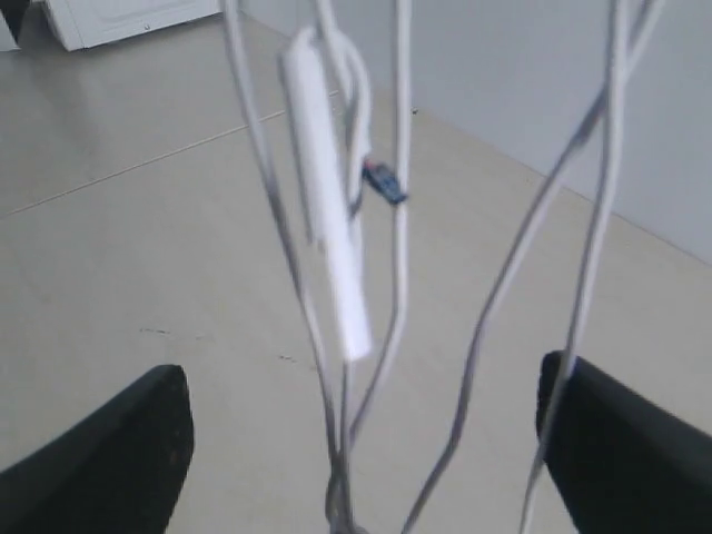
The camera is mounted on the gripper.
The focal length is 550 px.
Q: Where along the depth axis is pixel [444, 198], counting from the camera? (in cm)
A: about 58.6 cm
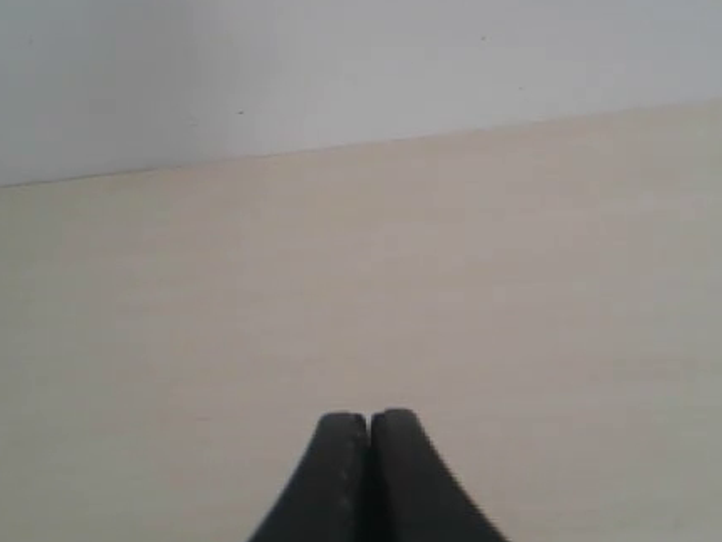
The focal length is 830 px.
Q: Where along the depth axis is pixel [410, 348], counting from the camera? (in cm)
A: about 46.5 cm
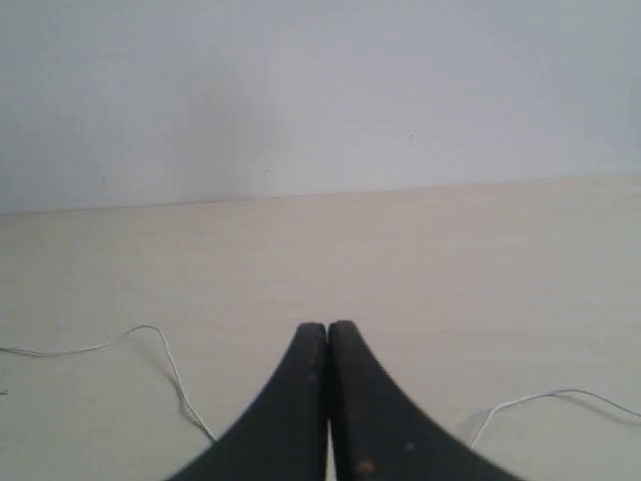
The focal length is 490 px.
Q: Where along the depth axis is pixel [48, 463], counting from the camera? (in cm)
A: about 34.6 cm
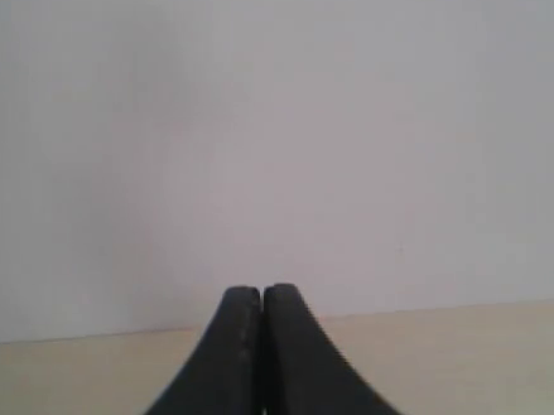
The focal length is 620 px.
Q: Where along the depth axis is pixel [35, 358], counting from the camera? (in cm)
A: about 74.9 cm
